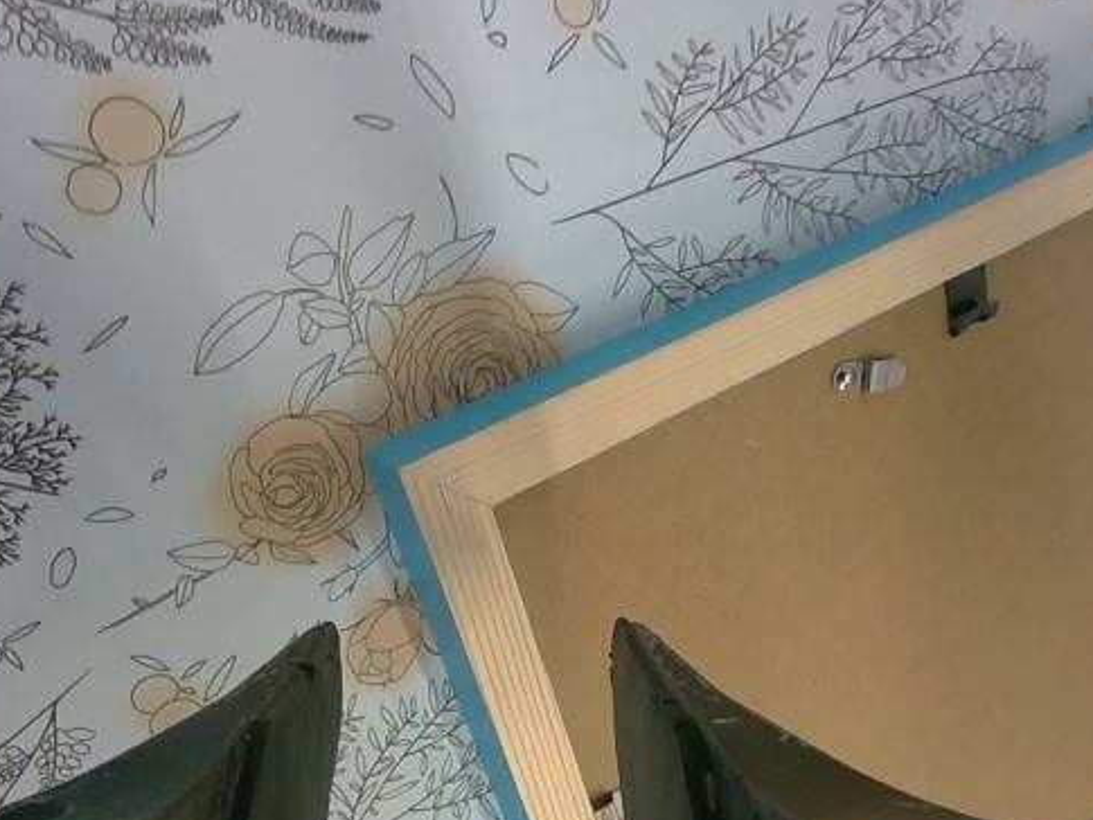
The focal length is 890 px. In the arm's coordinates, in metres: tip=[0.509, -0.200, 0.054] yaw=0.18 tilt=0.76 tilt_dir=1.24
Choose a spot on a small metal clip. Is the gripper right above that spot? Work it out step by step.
Small metal clip: at (857, 377)
Where the gripper would land: (406, 596)
Offset right in the image ≈ 0.115 m
Offset up in the image ≈ 0.042 m
Image right, in the arm's axes = (cos(yaw), sin(yaw)) = (cos(0.18), sin(0.18)) = (0.984, 0.179)
Image up, in the arm's axes = (-sin(yaw), cos(yaw)) = (-0.179, 0.984)
Move = offset right × image right + offset up × image up = 0.115 × (0.984, 0.179) + 0.042 × (-0.179, 0.984) = (0.106, 0.062) m
New position = tip + move = (0.509, -0.200) + (0.106, 0.062) = (0.615, -0.138) m
Length of the move = √(0.106² + 0.062²) = 0.123 m
Lined up (within 0.02 m)? 0.123 ≥ 0.02, so no
